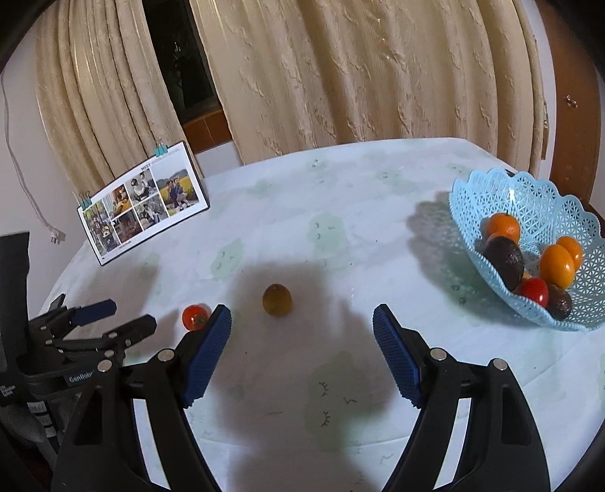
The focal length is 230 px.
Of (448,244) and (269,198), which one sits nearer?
(448,244)

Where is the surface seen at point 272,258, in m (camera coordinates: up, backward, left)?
(-0.012, -0.256, 0.030)

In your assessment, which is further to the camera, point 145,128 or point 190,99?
point 190,99

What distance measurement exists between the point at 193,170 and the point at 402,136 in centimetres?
56.8

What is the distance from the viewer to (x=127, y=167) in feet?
2.027

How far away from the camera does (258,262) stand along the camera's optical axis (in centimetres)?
25.7

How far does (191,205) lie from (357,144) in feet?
1.152

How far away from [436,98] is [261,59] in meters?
0.571

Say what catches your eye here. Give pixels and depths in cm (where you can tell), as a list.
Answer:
- tomato (196, 317): 19.2 cm
- brownish fruit (276, 299): 18.5 cm
- light blue lattice basket (503, 197)

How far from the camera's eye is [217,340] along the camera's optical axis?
0.308 feet

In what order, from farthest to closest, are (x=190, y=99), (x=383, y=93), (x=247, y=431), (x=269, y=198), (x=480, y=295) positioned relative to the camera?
(x=190, y=99), (x=383, y=93), (x=269, y=198), (x=480, y=295), (x=247, y=431)

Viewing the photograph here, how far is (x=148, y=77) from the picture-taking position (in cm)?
44.0

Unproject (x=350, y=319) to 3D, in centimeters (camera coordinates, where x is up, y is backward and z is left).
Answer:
(-5.6, -17.3, -4.0)

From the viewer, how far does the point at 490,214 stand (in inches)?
7.66

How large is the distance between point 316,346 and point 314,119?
678mm

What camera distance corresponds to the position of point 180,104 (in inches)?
49.43

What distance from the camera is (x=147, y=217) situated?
38.2 centimetres

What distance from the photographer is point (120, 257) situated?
37.6 cm
